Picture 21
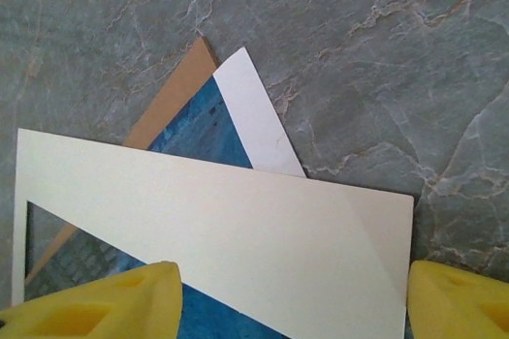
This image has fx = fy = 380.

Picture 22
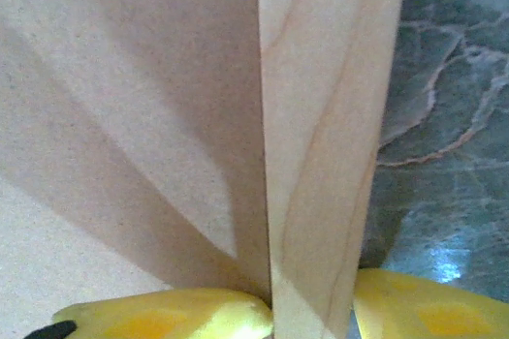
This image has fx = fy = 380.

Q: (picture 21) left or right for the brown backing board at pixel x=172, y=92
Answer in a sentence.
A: To bring the tool in line with the brown backing board at pixel x=172, y=92, nudge it left.
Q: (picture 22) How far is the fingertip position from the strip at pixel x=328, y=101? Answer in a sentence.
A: The gap between the jaw tips and the strip at pixel x=328, y=101 is about 5.9 centimeters.
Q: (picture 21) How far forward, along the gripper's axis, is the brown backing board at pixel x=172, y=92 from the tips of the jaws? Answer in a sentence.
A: Projected onto the approach axis, the distance from the fingertips to the brown backing board at pixel x=172, y=92 comes to 8.2 centimeters.
